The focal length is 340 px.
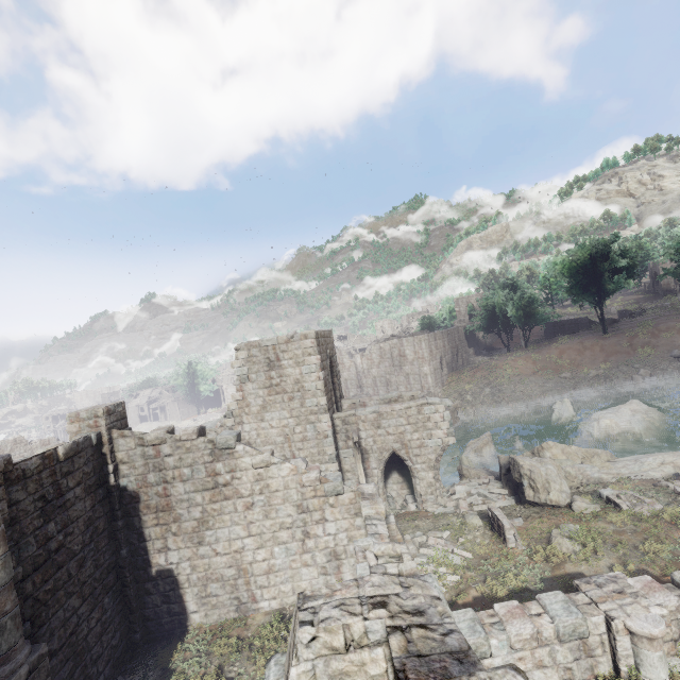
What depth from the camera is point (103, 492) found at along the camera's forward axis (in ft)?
38.6

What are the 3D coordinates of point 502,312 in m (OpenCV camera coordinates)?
(24.90, -4.16, 52.25)

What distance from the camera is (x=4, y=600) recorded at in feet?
24.7

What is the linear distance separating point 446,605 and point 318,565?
34.4ft

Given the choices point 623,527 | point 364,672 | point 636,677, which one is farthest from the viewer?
point 623,527

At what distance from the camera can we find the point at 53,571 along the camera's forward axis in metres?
9.45

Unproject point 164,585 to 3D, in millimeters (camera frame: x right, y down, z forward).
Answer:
(-6307, 8823, 12195)

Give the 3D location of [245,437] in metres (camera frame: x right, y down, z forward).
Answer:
(-4.83, 4.99, 17.47)

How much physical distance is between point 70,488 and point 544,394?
4045 cm

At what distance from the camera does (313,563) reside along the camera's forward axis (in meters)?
12.4

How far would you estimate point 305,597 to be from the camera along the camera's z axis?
3740 millimetres

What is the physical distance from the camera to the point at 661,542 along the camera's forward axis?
1102 cm

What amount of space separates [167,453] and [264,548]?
4.91 m

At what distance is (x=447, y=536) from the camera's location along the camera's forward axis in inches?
539

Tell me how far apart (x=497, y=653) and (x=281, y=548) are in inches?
291

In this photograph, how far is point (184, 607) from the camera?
40.1 feet

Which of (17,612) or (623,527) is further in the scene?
(623,527)

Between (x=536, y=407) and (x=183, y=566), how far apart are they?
113ft

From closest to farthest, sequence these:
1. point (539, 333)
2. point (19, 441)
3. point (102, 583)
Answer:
point (102, 583)
point (19, 441)
point (539, 333)

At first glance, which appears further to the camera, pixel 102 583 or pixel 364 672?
pixel 102 583

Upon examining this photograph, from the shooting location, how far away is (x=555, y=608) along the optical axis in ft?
26.1

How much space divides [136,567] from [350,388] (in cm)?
3877

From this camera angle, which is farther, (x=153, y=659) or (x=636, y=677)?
(x=153, y=659)
